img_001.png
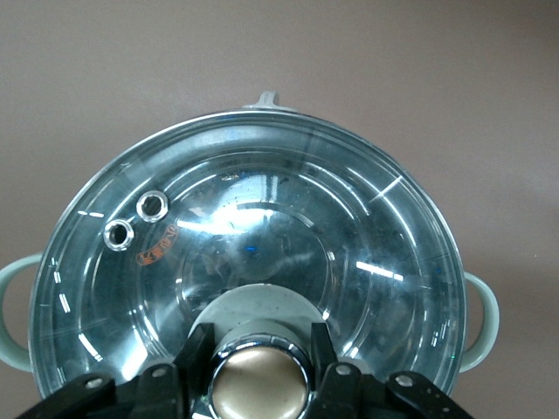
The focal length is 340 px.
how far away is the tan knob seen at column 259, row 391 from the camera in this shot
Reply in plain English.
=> The distance from the camera to the tan knob seen at column 259, row 391 is 13.1 centimetres.
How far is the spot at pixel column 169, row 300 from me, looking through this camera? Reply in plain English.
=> The distance from the camera to the spot at pixel column 169, row 300 is 21.4 centimetres.
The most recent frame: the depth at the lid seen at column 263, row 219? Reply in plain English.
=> The lid seen at column 263, row 219 appears at a camera distance of 21.7 centimetres.
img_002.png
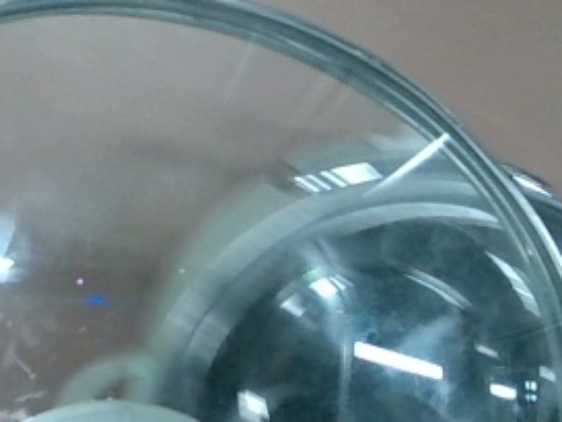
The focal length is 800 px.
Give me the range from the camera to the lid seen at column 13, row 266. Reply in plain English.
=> The lid seen at column 13, row 266 sits 20.5 centimetres from the camera.
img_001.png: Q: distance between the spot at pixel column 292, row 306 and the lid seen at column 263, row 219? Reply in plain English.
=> In the real scene, the spot at pixel column 292, row 306 and the lid seen at column 263, row 219 are separated by 7.3 centimetres, point to point.
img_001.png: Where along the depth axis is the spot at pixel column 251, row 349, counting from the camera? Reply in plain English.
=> Along the camera's viewing axis, the spot at pixel column 251, row 349 is 13.2 centimetres out.
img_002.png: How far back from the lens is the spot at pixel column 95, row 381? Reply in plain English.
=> The spot at pixel column 95, row 381 sits 20.7 centimetres from the camera.
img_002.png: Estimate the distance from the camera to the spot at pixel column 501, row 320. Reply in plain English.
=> The depth of the spot at pixel column 501, row 320 is 20.9 centimetres.
